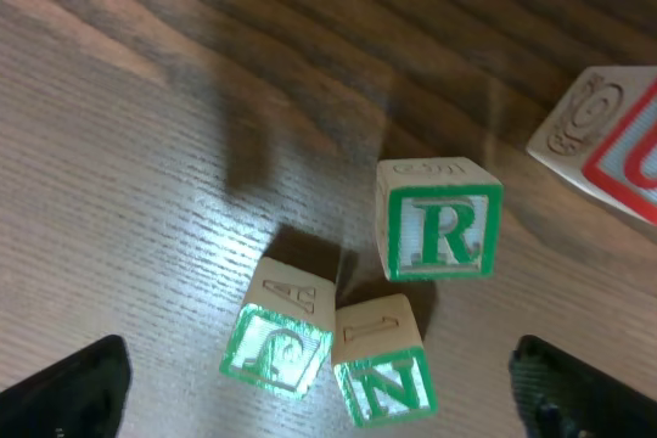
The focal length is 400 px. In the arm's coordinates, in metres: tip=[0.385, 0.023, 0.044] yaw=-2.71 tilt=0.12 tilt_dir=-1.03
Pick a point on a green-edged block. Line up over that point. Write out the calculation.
Green-edged block: pixel (278, 352)
Going straight down, the gripper lands at: (316, 262)
Offset right in the image ≈ -0.011 m
Offset up in the image ≈ -0.017 m
Image right, in the arm's axes = (cos(yaw), sin(yaw)) = (cos(-2.71), sin(-2.71)) = (-0.908, -0.418)
Image up, in the arm's axes = (-sin(yaw), cos(yaw)) = (0.418, -0.908)
Move = offset right × image right + offset up × image up = -0.011 × (-0.908, -0.418) + (-0.017) × (0.418, -0.908) = (0.003, 0.020) m
Target = tip + move = (0.385, 0.023) + (0.003, 0.020) = (0.388, 0.043) m
Distance to move = √(0.003² + 0.020²) = 0.02022 m
Lined up already (within 0.02 m)? 0.02022 ≥ 0.02, so no
